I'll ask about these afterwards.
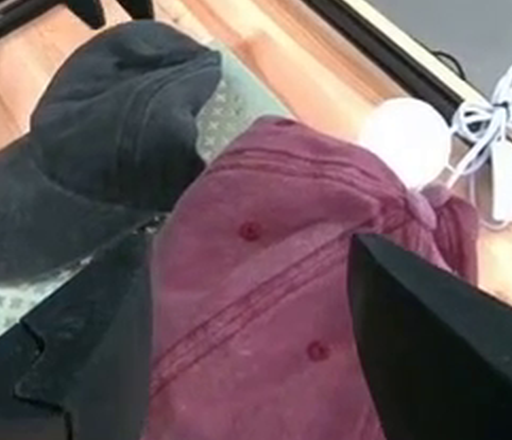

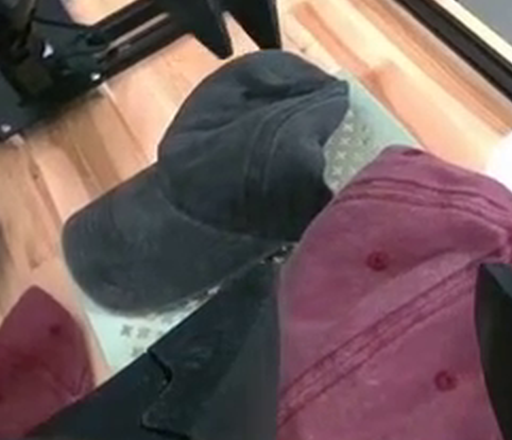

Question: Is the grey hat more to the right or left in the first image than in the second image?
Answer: left

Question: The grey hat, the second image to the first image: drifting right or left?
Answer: left

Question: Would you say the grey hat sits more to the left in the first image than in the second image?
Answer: yes

